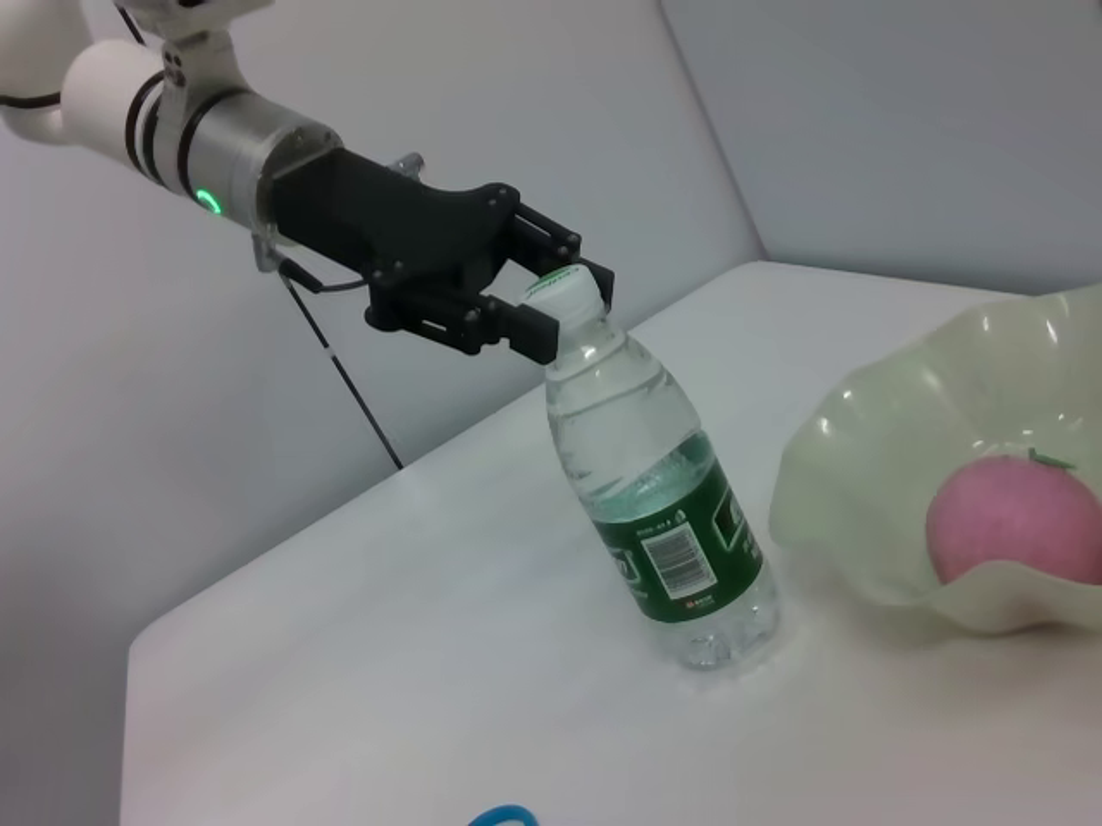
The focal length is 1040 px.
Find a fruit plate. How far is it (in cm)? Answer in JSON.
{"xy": [1004, 379], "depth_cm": 49.4}
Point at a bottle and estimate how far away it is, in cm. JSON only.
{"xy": [641, 465], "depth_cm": 41.2}
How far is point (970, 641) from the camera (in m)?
0.40
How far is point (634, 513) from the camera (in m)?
0.42
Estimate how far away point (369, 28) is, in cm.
78.6
